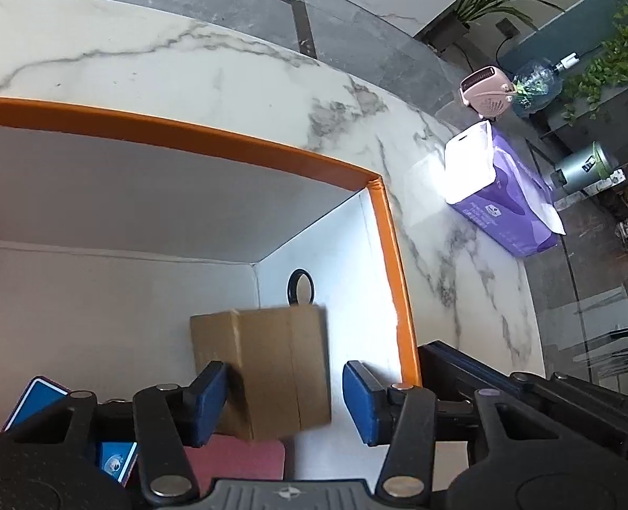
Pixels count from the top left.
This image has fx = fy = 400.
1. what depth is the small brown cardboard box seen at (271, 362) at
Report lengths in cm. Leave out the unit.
15.5
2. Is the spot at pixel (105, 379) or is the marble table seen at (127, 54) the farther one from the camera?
marble table seen at (127, 54)
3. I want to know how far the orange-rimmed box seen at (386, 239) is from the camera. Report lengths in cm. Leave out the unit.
15.7
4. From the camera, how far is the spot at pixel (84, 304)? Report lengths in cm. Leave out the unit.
17.9
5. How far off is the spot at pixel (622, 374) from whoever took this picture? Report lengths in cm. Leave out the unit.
213.4
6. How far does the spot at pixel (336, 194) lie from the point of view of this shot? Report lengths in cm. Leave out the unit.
17.1
